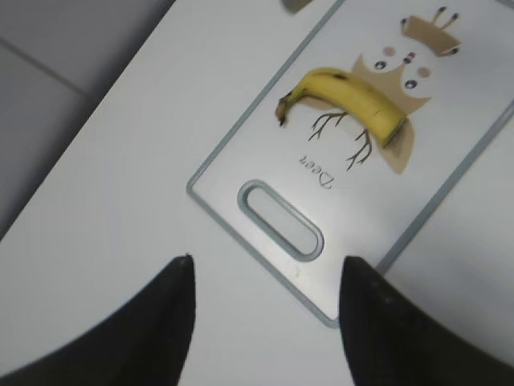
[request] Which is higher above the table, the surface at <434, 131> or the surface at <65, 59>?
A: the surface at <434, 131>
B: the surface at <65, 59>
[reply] B
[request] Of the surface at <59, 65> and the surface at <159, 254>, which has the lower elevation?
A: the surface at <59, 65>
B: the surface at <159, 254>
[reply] B
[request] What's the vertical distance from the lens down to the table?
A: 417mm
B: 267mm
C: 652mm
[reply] A
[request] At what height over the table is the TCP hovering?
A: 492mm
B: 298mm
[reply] B
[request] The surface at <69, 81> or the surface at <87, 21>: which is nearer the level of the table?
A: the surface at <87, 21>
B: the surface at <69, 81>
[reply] B
